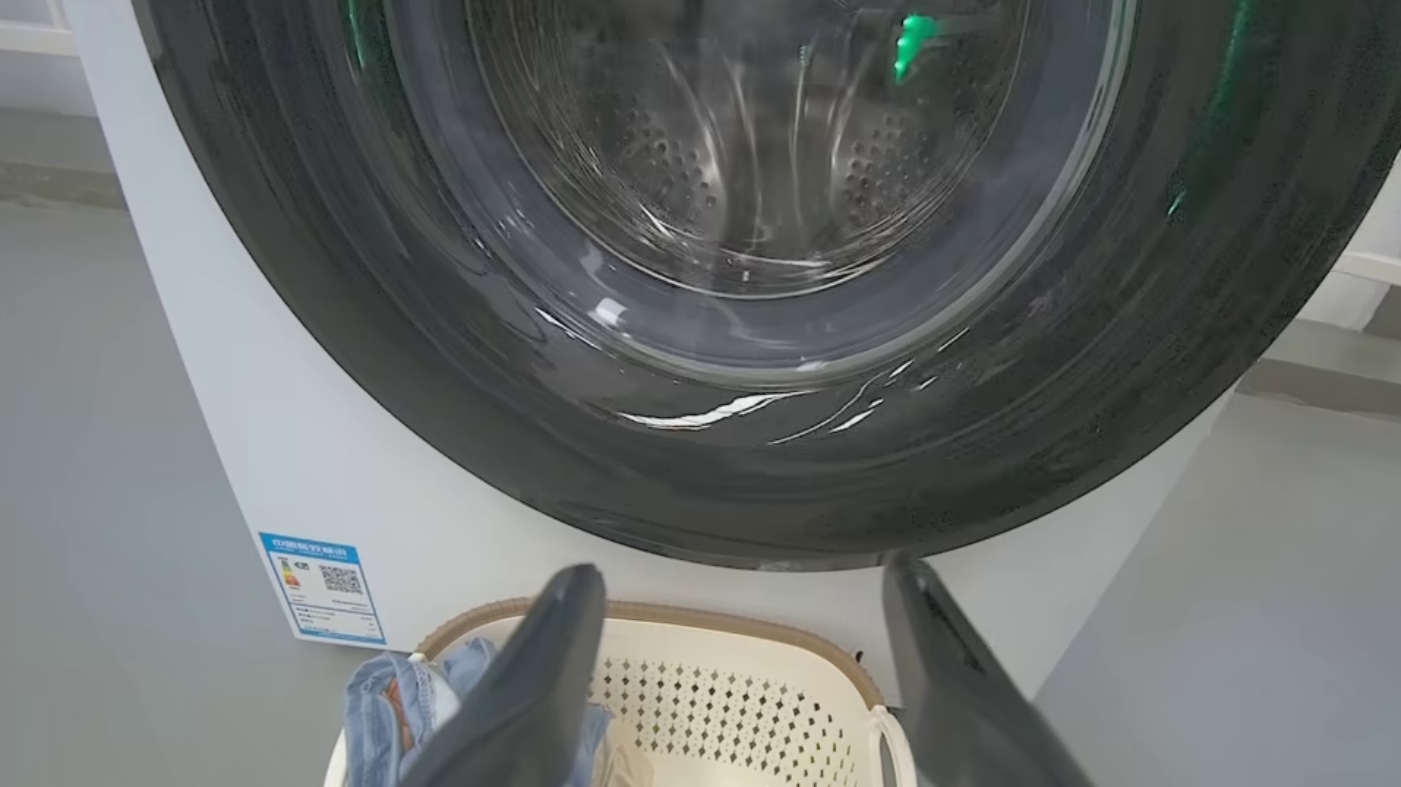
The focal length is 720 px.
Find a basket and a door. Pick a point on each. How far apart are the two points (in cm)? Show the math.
Basket: pixel (766, 676), depth ≈ 47.7 cm
Door: pixel (415, 383), depth ≈ 35.9 cm
Difference across the image ≈ 25.4 cm
Depth difference = 47.7 − 35.9 = 11.8 cm
Straight-line distance = √(difference across the image² + depth difference²) = √(25.4² + 11.8²) = 28.0 cm
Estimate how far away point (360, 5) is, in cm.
28.4
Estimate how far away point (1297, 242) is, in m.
0.280
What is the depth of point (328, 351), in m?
0.354
